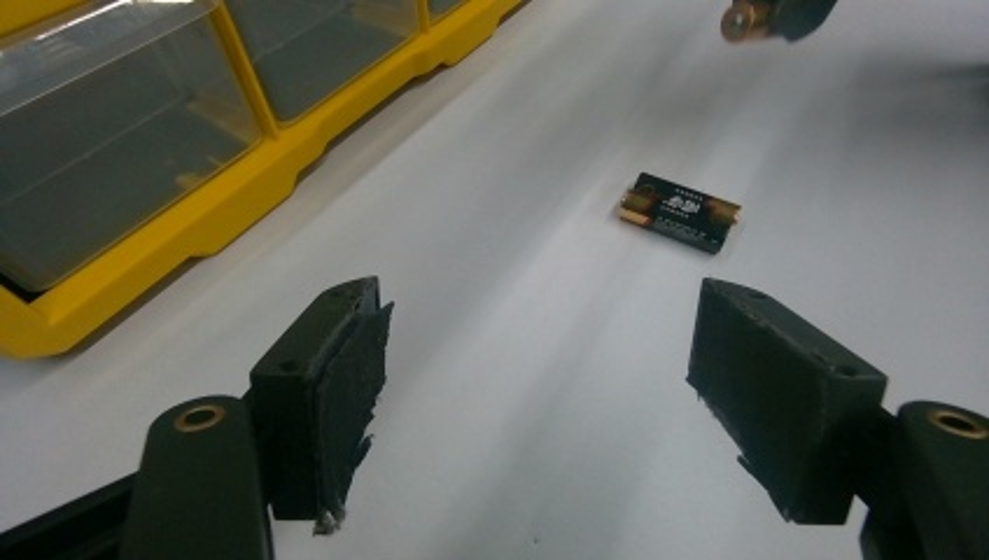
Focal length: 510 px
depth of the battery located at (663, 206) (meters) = 0.24
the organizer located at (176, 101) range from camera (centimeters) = 20
